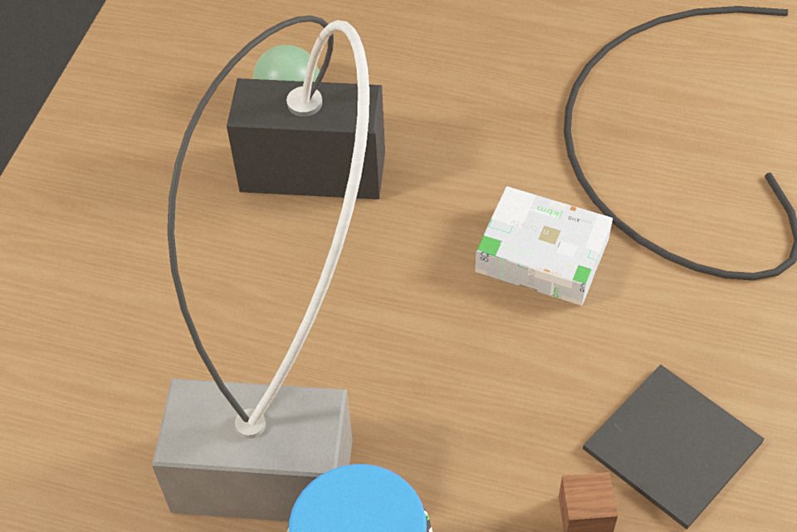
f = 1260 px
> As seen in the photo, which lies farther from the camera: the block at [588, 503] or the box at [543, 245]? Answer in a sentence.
Of the block at [588, 503] and the box at [543, 245], the more distant from the viewpoint is the box.
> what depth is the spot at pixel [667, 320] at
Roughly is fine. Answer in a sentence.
The spot at pixel [667, 320] lies at roughly 37 inches from the camera.
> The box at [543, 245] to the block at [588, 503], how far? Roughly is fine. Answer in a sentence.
From the box at [543, 245] to the block at [588, 503] it is 8 inches.
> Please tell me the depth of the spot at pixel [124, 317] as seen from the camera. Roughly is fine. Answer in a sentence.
From the lens, the spot at pixel [124, 317] is about 38 inches away.
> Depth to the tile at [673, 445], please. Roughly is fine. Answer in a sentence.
In this image, the depth of the tile at [673, 445] is roughly 35 inches.
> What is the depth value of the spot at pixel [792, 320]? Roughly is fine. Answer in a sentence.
The distance between the lens and the spot at pixel [792, 320] is 37 inches.
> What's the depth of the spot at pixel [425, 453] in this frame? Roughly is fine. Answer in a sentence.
Seen from the camera, the spot at pixel [425, 453] lies at a depth of 35 inches.
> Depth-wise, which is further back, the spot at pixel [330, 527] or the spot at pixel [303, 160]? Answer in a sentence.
From the camera's viewpoint, the farther of the spot at pixel [330, 527] and the spot at pixel [303, 160] is the spot at pixel [303, 160].
